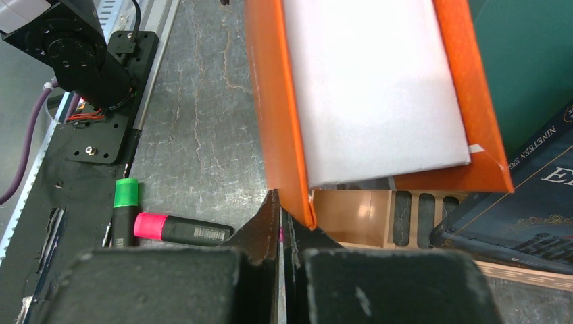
The picture puts the surface at (347,142) at a depth of 10.1 cm.
The picture puts the surface at (86,131) at a depth of 36.4 cm.
The picture puts the surface at (51,217) at a depth of 33.5 cm.
The picture puts the surface at (354,208) at a depth of 31.0 cm.
The picture puts the surface at (322,34) at a depth of 10.4 cm.
The picture puts the surface at (569,156) at a depth of 15.2 cm.
The distance of the surface at (354,208) from the surface at (569,156) is about 18.2 cm.
In this image, the depth of the surface at (28,210) is roughly 34.4 cm.
